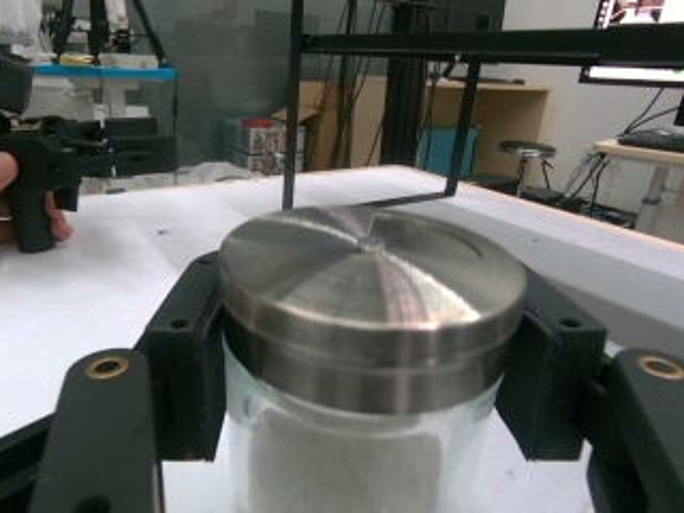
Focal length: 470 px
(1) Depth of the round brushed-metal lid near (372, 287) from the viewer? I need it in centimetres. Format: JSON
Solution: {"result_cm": 8.0}
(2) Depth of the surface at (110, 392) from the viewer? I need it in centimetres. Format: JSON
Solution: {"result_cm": 6.4}
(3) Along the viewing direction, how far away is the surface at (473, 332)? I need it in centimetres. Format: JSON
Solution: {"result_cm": 7.5}
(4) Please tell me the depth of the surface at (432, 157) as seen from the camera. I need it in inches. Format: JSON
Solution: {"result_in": 119.7}
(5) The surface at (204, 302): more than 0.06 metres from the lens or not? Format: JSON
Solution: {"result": true}
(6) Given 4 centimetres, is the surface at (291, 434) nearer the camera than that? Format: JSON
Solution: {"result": false}
